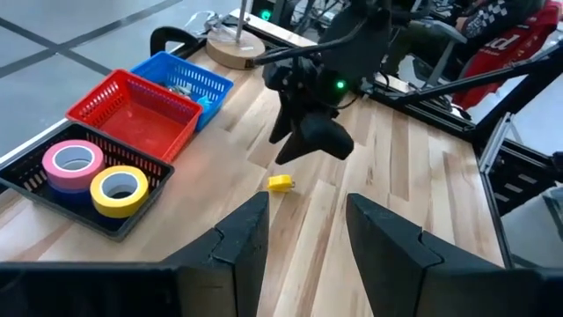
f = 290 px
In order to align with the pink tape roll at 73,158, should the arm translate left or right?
Left
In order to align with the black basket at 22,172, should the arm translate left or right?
Left
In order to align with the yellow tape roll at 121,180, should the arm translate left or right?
Left
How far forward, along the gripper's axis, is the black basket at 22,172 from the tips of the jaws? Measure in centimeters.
20.9 centimeters
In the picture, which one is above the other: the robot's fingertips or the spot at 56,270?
The robot's fingertips
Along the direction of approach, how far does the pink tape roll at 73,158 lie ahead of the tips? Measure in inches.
9.4 inches
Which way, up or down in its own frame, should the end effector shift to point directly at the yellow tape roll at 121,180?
Down
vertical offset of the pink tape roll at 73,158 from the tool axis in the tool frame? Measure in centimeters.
6.4 centimeters down
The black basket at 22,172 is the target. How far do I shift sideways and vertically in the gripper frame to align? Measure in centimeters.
31.7 centimeters left / 7.0 centimeters down
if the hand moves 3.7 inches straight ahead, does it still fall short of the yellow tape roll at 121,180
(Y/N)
Y
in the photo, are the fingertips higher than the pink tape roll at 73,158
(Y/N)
N
